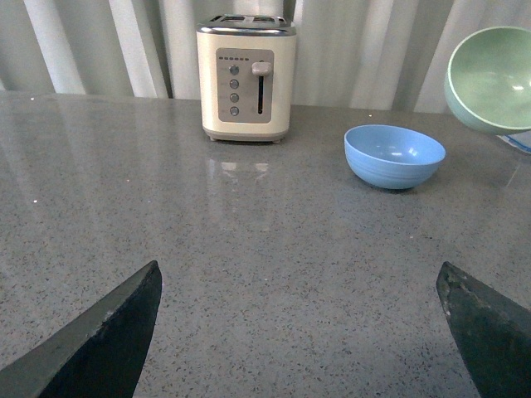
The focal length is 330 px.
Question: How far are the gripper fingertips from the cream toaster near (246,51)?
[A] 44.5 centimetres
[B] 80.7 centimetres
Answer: A

